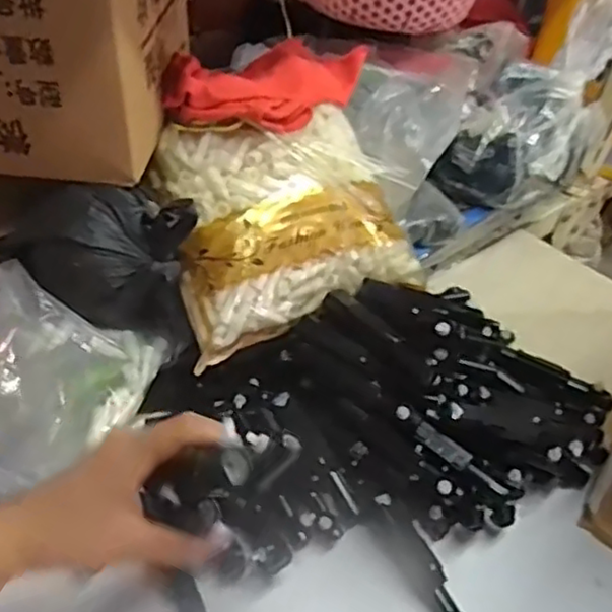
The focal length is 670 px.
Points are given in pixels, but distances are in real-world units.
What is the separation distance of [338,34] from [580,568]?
0.635 m

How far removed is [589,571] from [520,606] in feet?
0.247

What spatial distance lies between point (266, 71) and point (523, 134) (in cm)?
29.6

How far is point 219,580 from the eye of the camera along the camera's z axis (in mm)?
469

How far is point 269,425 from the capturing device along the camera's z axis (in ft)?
1.813

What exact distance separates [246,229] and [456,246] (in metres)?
0.327

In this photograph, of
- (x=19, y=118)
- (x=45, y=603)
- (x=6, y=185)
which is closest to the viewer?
(x=45, y=603)

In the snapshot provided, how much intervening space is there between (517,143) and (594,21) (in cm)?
18.9

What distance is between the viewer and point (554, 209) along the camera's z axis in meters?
0.963

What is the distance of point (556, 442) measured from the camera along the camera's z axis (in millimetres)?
535

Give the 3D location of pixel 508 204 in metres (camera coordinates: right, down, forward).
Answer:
(0.228, -0.113, 0.777)

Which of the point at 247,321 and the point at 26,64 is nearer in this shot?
the point at 26,64

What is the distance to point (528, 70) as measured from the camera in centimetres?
78.9

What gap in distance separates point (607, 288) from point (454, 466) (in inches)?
16.13

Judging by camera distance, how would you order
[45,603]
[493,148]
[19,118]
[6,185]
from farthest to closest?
[493,148]
[6,185]
[19,118]
[45,603]

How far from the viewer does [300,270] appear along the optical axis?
1.859 ft

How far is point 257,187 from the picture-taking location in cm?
57.2

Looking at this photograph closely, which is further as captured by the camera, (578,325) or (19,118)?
(578,325)

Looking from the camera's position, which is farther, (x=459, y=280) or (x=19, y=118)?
(x=459, y=280)

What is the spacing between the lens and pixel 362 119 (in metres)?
0.670

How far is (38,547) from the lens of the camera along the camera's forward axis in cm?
32.7

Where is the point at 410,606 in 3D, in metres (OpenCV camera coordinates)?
(0.077, 0.222, 0.482)

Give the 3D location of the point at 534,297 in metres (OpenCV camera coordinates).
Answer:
(0.267, -0.008, 0.800)
